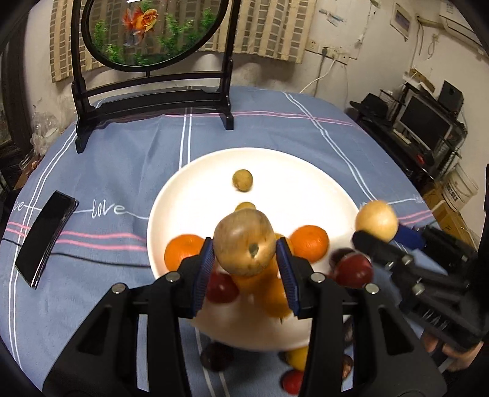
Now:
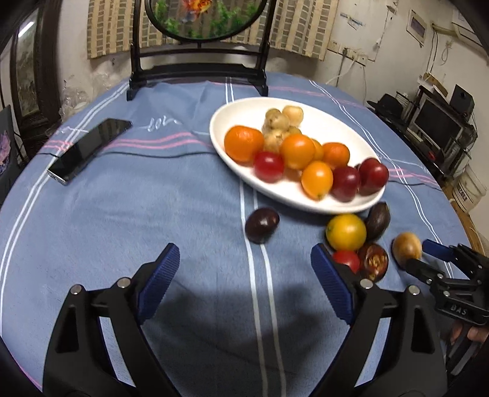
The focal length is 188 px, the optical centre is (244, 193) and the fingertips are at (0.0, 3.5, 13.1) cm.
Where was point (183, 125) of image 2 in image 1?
[124, 214]
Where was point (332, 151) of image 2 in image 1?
[306, 247]
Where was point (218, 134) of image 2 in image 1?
[157, 241]
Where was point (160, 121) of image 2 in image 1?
[101, 207]
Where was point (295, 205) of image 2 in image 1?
[249, 348]
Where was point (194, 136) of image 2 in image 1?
[135, 236]
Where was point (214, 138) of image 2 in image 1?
[151, 253]
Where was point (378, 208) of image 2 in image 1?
[349, 327]
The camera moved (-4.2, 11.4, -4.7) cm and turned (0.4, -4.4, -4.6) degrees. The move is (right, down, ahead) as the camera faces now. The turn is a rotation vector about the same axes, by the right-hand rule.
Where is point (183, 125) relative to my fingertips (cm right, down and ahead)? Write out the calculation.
In image 1: (124, 214)
Lens distortion: too large to triangulate
Estimated depth ≈ 24.9 cm
Right of the camera ≈ -8.7 cm
Down from the camera ≈ -9.8 cm
From the fingertips = (right, down, depth) − fingertips = (-8.7, -9.8, 24.9) − (0.0, 3.5, 13.1) = (-8.7, -13.3, 11.8) cm
Between the fingers? no
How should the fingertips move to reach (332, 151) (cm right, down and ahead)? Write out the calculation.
In image 1: (306, 247)
Lens distortion: too large to triangulate
Estimated depth ≈ 21.7 cm
Right of the camera ≈ 11.2 cm
Down from the camera ≈ -5.4 cm
From the fingertips = (right, down, depth) − fingertips = (11.2, -5.4, 21.7) − (0.0, 3.5, 13.1) = (11.2, -8.9, 8.6) cm
Between the fingers? no
